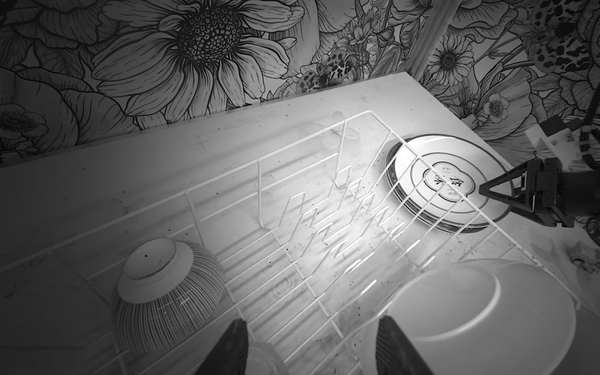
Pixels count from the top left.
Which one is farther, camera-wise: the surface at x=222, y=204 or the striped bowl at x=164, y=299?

The surface at x=222, y=204.

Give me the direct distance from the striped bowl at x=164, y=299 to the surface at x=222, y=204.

16.7 centimeters.

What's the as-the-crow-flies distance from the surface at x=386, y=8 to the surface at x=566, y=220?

49.6 centimeters.

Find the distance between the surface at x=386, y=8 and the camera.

56.8 centimeters.

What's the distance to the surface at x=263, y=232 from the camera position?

39.1 centimeters.

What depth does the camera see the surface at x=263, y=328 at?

32.1 centimeters.

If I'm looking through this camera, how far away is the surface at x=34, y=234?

34.6 centimeters.

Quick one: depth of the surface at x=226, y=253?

36.6 centimeters.

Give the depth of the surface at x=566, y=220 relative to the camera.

35.5 centimeters.

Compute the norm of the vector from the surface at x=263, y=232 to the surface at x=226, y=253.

5.7 centimeters.

